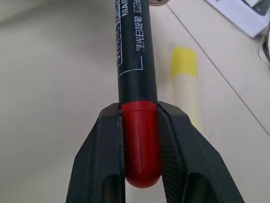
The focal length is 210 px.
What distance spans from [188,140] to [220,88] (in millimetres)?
204

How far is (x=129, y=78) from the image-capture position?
0.09 m

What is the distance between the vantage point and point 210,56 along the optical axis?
0.27 metres

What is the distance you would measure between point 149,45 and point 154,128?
1.57 inches

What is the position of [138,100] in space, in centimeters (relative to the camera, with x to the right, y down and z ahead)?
(0.1, 0.0, 8.9)

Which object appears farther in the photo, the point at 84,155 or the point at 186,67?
the point at 186,67

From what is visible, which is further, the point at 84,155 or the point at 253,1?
the point at 253,1

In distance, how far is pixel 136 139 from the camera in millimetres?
82

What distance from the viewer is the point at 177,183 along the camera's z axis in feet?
0.21

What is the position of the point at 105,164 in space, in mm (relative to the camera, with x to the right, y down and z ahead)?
(-8, 18, 60)

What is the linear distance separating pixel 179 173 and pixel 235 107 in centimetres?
21.3

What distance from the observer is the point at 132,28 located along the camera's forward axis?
100 mm

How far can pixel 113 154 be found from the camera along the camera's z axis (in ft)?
0.20

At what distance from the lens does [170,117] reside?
78 millimetres

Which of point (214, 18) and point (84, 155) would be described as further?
point (214, 18)

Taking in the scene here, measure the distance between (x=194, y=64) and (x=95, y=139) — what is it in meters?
0.18

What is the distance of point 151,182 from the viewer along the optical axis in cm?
7.9

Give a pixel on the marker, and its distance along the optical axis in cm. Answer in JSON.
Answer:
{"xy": [139, 140], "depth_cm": 8.2}
